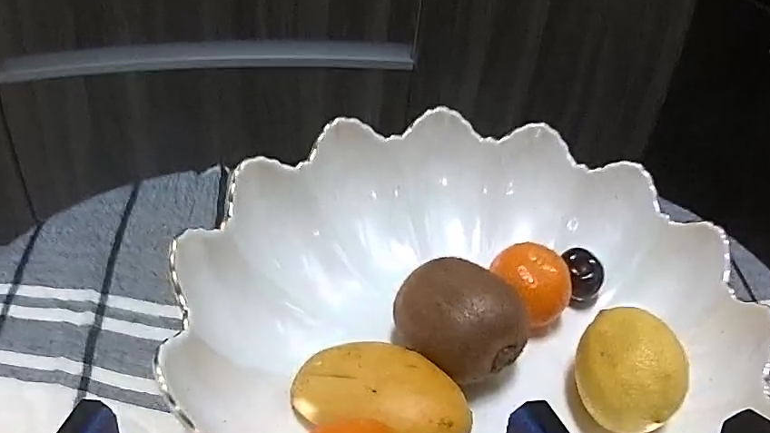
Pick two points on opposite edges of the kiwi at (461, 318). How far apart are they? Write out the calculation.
True size ~ 6.1 cm
Endpoints: (405, 280), (517, 356)
Apparent size = sqrt((517 - 405)**2 + (356 - 280)**2) = 135 px
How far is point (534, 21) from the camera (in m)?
0.664
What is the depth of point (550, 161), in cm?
30.8
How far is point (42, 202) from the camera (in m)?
0.825
